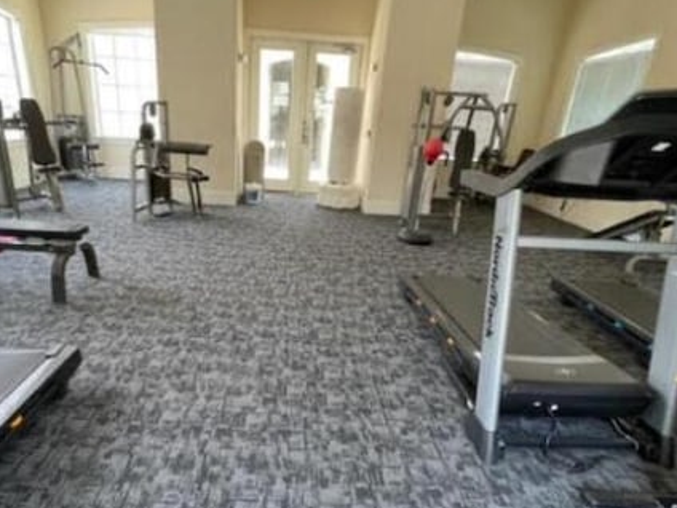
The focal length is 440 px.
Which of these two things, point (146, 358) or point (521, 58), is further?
point (521, 58)

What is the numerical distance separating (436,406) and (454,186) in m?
4.36

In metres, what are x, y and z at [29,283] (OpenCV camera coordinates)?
(-2.29, 0.22, 3.06)

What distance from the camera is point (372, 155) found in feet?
21.2

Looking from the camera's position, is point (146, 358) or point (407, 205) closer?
point (146, 358)

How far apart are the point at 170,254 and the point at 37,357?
223cm

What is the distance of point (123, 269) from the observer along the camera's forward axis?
352 centimetres

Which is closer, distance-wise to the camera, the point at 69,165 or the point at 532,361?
the point at 532,361

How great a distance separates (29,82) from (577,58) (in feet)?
28.6

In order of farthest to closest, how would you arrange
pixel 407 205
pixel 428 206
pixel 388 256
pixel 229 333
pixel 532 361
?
pixel 428 206
pixel 407 205
pixel 388 256
pixel 229 333
pixel 532 361

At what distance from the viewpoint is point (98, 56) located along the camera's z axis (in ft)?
25.4

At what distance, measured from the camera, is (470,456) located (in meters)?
1.83

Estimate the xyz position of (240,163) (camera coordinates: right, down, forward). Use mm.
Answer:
(-1549, -1378, 6818)

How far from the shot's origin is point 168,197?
5.59 meters

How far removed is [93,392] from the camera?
1.93 m

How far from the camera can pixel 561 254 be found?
512cm

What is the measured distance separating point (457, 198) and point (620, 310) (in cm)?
269

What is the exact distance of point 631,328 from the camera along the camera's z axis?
2875mm

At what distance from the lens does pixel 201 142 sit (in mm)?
6149

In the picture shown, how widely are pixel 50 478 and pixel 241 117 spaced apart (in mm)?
6156

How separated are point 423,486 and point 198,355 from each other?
1333 mm

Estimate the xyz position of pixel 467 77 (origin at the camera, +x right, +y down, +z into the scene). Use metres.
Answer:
(2.13, -2.98, 8.02)

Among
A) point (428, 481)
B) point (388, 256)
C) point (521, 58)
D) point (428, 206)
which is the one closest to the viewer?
point (428, 481)
